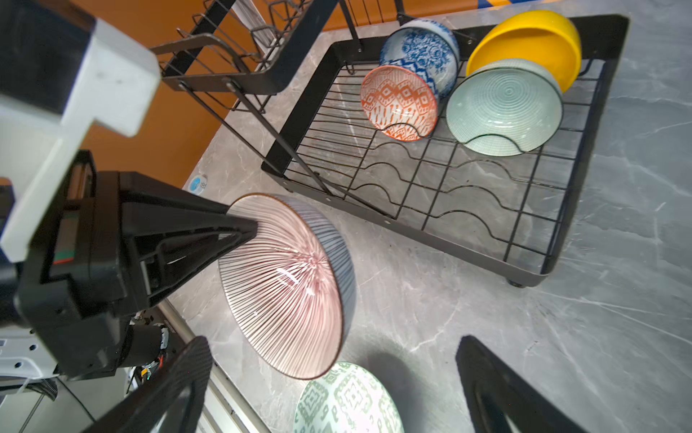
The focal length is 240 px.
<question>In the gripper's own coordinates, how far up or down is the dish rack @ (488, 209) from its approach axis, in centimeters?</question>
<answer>The gripper should go 4.9 centimeters down.</answer>
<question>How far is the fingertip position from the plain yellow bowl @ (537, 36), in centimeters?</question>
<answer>Something like 34.9 centimeters.</answer>
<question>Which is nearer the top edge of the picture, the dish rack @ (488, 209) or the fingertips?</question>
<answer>The dish rack @ (488, 209) is nearer the top of the picture than the fingertips.</answer>
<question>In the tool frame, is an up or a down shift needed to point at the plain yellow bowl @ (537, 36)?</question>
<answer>Shift up.</answer>
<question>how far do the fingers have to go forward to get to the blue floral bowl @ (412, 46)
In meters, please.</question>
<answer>Around 0.380 meters to go.</answer>
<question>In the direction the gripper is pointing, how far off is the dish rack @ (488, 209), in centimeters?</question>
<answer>Approx. 20.7 centimeters.</answer>
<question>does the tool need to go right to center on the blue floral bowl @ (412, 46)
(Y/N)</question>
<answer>Y</answer>
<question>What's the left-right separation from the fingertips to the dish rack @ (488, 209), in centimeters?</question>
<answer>Approximately 19.2 centimeters to the right.</answer>
